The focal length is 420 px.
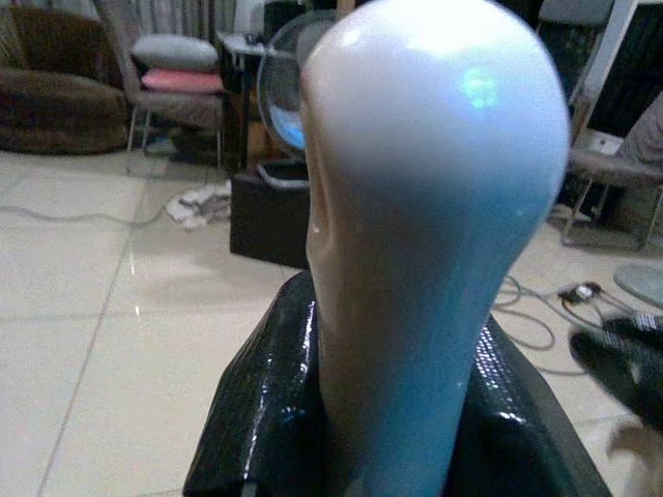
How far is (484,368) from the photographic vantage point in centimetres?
6.1

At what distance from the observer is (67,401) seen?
0.83 m

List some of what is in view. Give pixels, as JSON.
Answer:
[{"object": "white-tipped broom handle", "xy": [425, 206]}]

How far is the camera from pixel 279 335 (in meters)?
0.06

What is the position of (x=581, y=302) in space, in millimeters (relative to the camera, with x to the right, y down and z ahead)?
(829, 186, 1407)

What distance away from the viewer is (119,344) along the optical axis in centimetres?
96.5

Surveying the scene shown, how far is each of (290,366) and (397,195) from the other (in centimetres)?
2.8

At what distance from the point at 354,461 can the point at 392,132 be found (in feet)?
0.14

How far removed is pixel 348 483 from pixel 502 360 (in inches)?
1.13

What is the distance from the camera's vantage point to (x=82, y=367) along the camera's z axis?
89.9 centimetres

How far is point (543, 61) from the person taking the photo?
56 millimetres

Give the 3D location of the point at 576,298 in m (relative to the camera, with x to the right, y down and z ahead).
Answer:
(0.811, 0.172, 1.406)

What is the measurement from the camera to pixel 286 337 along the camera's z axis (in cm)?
6.4

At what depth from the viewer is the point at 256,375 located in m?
0.06
